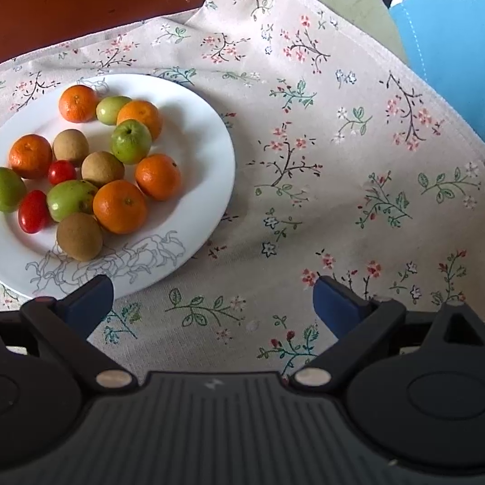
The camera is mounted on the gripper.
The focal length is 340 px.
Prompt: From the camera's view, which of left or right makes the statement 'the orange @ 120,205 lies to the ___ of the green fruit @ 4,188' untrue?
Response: left

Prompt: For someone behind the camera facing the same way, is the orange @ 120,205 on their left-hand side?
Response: yes

